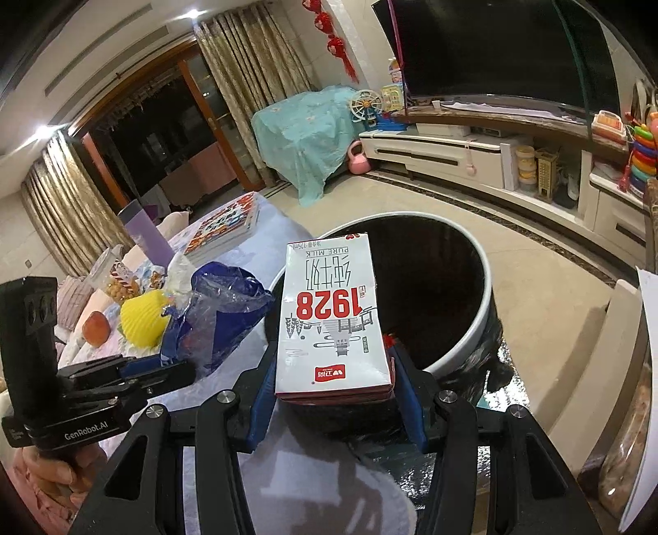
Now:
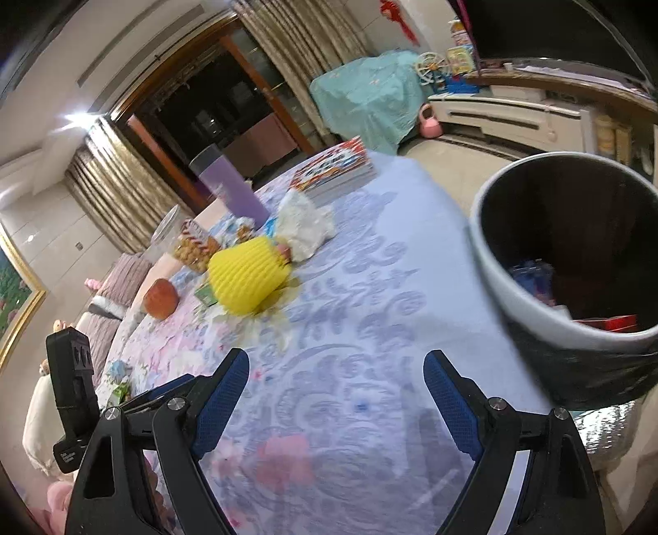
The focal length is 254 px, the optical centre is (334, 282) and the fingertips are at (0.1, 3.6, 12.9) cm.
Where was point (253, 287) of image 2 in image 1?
[146, 329]
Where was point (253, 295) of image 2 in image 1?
[146, 335]
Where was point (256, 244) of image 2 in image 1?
[149, 296]
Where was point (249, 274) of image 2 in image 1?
[143, 320]
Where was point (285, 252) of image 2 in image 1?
[170, 302]
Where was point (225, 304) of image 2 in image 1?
[130, 340]
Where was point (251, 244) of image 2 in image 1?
[146, 296]
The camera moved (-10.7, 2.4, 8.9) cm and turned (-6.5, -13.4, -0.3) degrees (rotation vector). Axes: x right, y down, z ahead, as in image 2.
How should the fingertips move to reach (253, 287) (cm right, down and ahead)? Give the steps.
Match in image 1: (146, 329)
Lens distortion: too large to triangulate
Depth ≈ 24.2 cm
Right of the camera ≈ -8.0 cm
Down from the camera ≈ 0.4 cm
From the fingertips = (right, down, depth) - fingertips = (-8.0, 0.4, 24.2) - (0.1, 3.6, 12.9) = (-8.1, -3.2, 11.3) cm
Between the fingers? no
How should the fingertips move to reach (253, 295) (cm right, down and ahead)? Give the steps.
Match in image 1: (146, 335)
Lens distortion: too large to triangulate
Depth ≈ 24.6 cm
Right of the camera ≈ -8.2 cm
Down from the camera ≈ 1.3 cm
From the fingertips = (right, down, depth) - fingertips = (-8.2, 1.3, 24.6) - (0.1, 3.6, 12.9) = (-8.3, -2.3, 11.7) cm
Between the fingers? no
